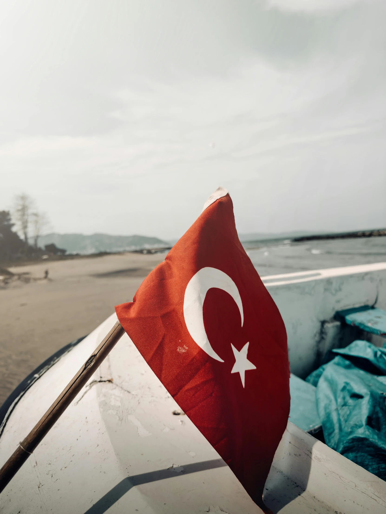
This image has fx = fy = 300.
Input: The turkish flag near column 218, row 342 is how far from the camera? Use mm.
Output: Around 436 millimetres.
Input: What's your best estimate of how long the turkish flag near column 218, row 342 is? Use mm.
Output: Around 420 millimetres, longest side.
